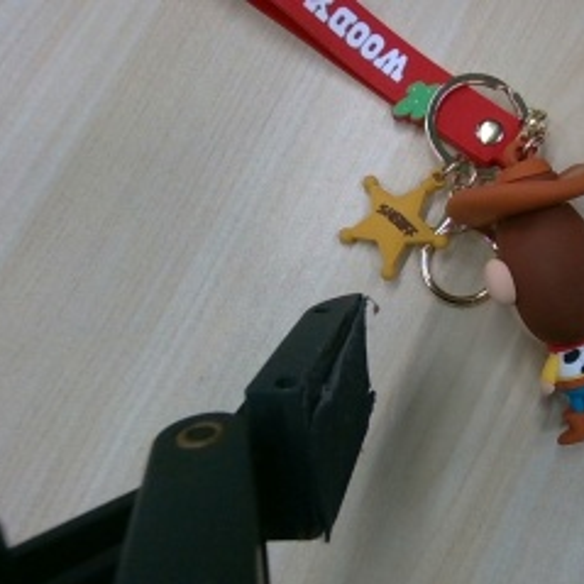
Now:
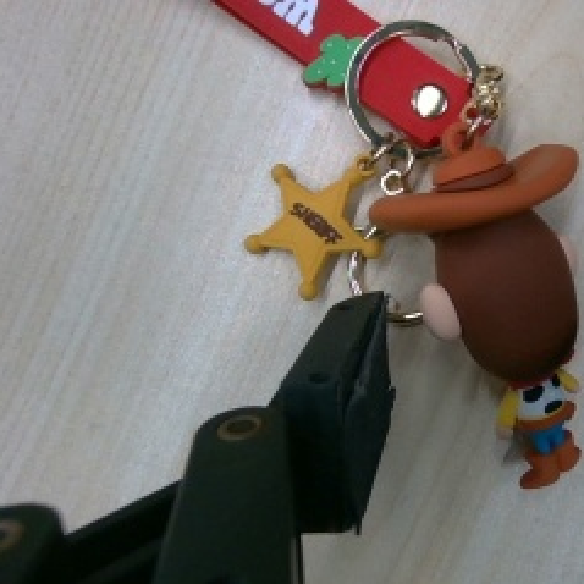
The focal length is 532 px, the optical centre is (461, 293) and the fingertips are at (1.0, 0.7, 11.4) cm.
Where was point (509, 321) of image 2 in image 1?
[554, 288]
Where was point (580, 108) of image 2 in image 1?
out of view
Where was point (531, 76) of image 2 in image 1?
[566, 120]
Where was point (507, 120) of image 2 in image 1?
[547, 151]
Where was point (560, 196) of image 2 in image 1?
out of view
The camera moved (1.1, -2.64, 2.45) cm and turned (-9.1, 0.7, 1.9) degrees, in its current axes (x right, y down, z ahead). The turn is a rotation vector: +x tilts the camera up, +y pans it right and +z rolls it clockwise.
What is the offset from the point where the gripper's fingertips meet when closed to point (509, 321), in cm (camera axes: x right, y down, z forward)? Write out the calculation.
In image 1: (554, 288)
Lens distortion: small
With the camera's turn undone = (554, 288) rotated by (9.1, -0.7, -1.9) degrees = (547, 200)
Parallax in y = 200 - 321 = -121 px
Pixels from centre = 200 - 293 = -93 px
Depth = (focal length * move down - pixels from centre * move ahead) / parallax = (532 * (-2.64) - (-93) * 2.45) / (-121) = (-1404.48 - (-227.85)) / (-121) = -1176.63 / (-121) = 9.7 cm
Right of the camera = (x - centre x) * depth / focal length = (509 - 461) * 9.7 / 532 = 0.9 cm
Down from the camera = (y - centre y) * depth / focal length = (321 - 293) * 9.7 / 532 = 0.5 cm
Offset = (right, down, depth) - fingertips = (0.9, 0.5, 9.7) - (1.0, 0.7, 11.4) = (-0.1, -0.2, -1.7) cm
Between the fingers? yes
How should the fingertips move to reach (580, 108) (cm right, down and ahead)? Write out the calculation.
In image 1: out of view, so can't triangulate
Depth ≈ 12.2 cm
Right of the camera = (x - centre x) * depth / focal length = (580 - 461) * 12.2 / 532 = 2.7 cm
Down from the camera = (y - centre y) * depth / focal length = (108 - 293) * 12.2 / 532 = -4.2 cm
Offset = (right, down, depth) - fingertips = (2.7, -4.2, 12.2) - (1.0, 0.7, 11.4) = (1.7, -4.9, 0.8) cm
Between the fingers? no
